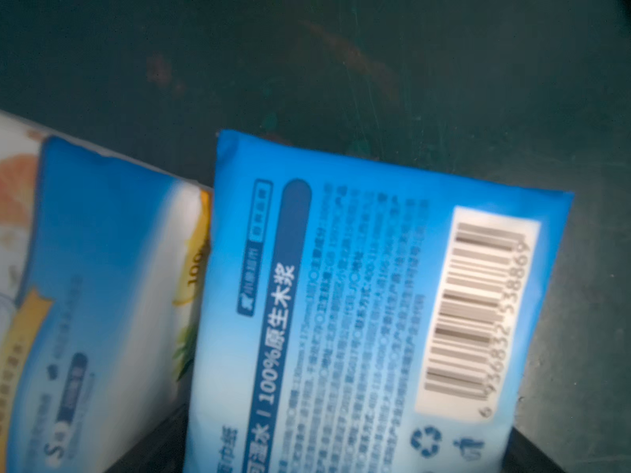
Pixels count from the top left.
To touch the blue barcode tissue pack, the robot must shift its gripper 0.3 in to the right, 2.0 in up and 0.4 in back.
